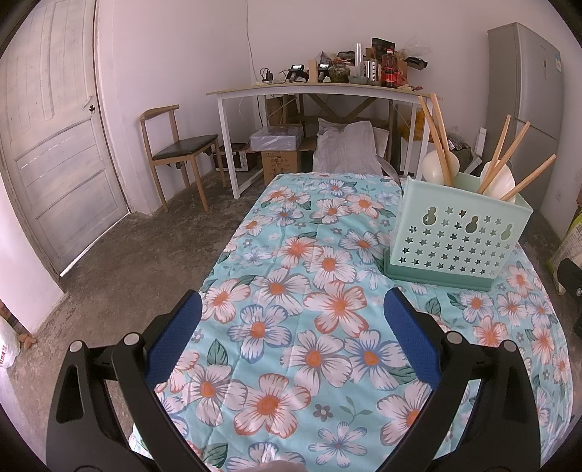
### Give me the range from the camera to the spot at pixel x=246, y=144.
182.1 centimeters

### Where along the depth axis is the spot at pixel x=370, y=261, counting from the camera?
29.8 centimeters

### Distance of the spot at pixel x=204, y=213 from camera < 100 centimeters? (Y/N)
N

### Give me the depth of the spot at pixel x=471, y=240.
21.5 centimeters

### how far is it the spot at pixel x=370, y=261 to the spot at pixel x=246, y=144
179.5 centimeters

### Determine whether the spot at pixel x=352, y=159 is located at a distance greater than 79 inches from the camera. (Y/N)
N

